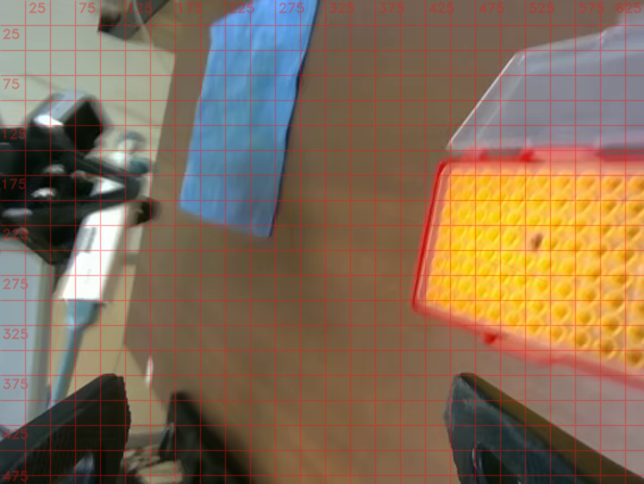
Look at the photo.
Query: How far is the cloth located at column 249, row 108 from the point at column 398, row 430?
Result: About 42.6 cm
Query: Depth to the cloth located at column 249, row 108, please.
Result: About 56.9 cm
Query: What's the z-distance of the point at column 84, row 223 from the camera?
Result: About 30.0 cm
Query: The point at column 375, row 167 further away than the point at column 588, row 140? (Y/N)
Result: Y
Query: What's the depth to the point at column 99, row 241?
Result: About 29.3 cm
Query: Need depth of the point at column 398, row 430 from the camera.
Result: About 31.8 cm
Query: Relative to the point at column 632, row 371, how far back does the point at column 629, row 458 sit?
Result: About 4.7 cm
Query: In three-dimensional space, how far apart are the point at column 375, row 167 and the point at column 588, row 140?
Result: About 19.3 cm
